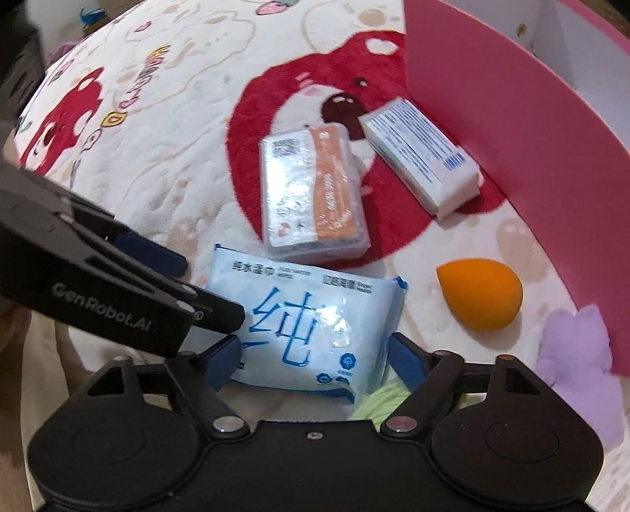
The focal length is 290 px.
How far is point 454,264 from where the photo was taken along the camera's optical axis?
15.4 cm

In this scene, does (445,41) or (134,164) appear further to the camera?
(134,164)

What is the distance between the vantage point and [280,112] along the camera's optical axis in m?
0.215

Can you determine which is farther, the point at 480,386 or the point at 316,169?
the point at 316,169

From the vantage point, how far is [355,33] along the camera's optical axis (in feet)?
0.798

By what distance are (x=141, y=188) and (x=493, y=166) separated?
0.273 metres

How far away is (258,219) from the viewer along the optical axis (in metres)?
0.190

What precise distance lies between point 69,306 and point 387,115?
0.683 feet

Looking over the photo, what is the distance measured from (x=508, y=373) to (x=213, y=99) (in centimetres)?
29.9

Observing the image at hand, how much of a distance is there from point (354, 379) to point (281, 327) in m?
0.045

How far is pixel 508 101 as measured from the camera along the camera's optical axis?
11.7cm

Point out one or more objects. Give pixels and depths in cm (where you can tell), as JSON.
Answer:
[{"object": "soft wipes pack", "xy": [311, 331], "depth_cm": 14.4}, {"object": "pink cardboard box", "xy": [512, 130], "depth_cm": 13.0}, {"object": "lilac plush toy", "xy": [579, 370]}, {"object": "orange teardrop makeup sponge", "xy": [480, 297], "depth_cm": 14.0}]

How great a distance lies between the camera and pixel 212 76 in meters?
0.247

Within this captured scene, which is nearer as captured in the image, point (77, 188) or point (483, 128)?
point (483, 128)

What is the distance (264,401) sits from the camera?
15.8 centimetres

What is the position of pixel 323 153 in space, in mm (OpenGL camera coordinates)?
(5, 73, -169)

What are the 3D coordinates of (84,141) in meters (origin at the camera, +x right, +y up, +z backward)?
(-0.276, 0.157, -0.244)

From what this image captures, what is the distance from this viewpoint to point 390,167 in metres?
0.193
